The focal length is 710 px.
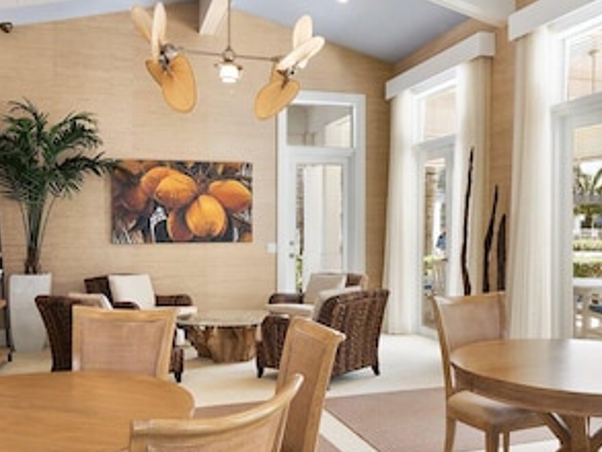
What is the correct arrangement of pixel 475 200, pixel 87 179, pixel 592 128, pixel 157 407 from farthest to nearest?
pixel 87 179 > pixel 475 200 > pixel 592 128 > pixel 157 407

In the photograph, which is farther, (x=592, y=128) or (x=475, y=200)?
(x=475, y=200)

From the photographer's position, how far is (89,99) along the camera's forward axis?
8.09 m

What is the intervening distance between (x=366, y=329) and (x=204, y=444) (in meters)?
4.62

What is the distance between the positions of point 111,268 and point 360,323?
11.5 ft

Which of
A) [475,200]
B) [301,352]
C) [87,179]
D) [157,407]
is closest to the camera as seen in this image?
[157,407]

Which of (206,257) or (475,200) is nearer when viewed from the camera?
(475,200)

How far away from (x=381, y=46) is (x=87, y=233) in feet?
13.2

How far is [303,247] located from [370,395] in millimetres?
3604

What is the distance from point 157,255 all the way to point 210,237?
64cm

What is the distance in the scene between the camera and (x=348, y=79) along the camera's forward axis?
8.85 m

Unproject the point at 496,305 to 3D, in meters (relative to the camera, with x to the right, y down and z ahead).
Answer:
(1.09, 0.44, 3.85)

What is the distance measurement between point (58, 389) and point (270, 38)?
6812mm

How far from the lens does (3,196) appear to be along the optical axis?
307 inches

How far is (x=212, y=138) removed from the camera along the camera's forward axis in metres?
8.43

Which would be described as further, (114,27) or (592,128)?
(114,27)

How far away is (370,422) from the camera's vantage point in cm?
461

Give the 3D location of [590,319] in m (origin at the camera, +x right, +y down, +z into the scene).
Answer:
(2.31, 0.74, 5.41)

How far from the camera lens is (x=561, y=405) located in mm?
2368

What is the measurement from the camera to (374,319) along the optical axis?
5921mm

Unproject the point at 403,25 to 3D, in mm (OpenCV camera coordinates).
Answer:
(1133, -2172, 7722)

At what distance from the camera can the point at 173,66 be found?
4667 mm

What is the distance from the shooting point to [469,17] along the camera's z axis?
6916mm
